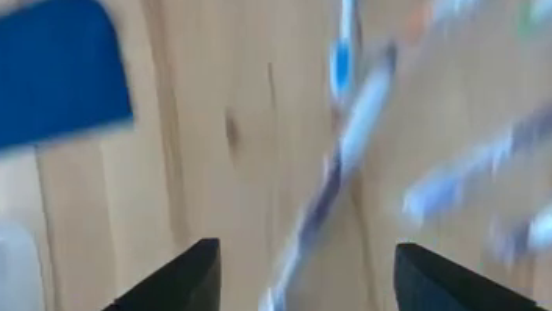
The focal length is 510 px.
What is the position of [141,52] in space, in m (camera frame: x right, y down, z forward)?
(-0.087, -0.066, 0.326)

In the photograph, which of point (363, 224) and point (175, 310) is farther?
point (363, 224)

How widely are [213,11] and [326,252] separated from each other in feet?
0.53

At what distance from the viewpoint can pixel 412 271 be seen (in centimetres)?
9.5

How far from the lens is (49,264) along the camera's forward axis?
1.111 ft

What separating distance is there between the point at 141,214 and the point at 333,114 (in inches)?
5.43

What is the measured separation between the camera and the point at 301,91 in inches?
11.83

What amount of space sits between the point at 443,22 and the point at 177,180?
0.18 metres

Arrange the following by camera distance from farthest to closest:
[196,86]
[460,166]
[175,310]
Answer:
[196,86], [460,166], [175,310]

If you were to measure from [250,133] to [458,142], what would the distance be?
118 millimetres

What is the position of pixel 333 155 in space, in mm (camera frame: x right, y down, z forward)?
(33, 0, 294)

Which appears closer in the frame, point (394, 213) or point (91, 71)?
point (394, 213)

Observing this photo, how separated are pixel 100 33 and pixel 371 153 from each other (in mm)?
192

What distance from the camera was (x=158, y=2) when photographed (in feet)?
1.06

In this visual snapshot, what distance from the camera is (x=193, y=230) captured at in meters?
0.32

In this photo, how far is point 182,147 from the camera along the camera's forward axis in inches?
12.52

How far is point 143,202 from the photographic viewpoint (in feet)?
1.06

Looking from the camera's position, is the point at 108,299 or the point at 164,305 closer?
the point at 164,305

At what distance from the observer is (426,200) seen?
281 millimetres

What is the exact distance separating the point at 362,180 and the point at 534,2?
129mm

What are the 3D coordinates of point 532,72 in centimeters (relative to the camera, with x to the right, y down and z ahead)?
(13.4, -4.3, 26.9)

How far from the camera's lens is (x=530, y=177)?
269 millimetres

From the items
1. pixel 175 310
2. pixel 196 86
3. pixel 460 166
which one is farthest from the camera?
pixel 196 86
